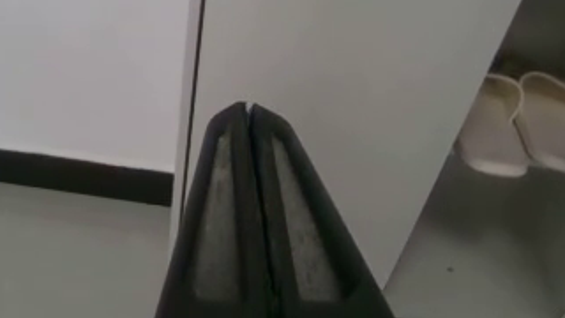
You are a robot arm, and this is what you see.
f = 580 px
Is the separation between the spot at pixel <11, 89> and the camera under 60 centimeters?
no
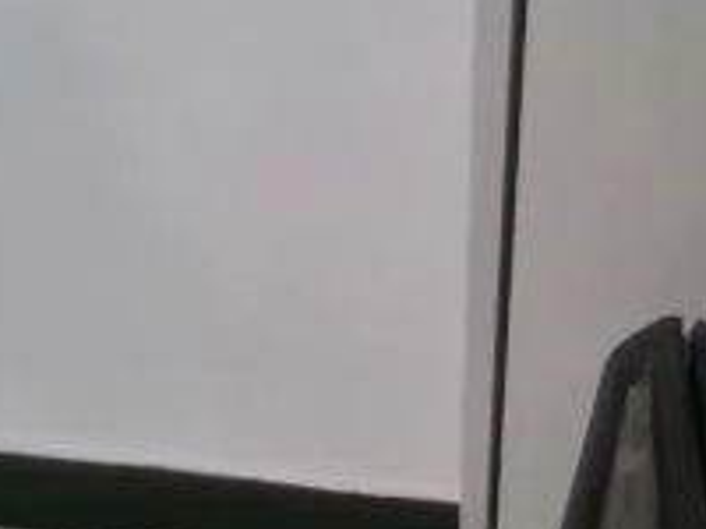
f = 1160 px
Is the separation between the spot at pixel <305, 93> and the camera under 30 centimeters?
no
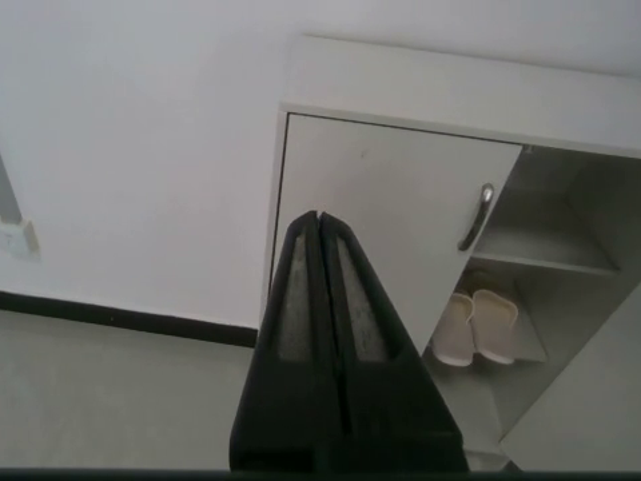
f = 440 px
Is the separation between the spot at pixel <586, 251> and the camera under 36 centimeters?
no
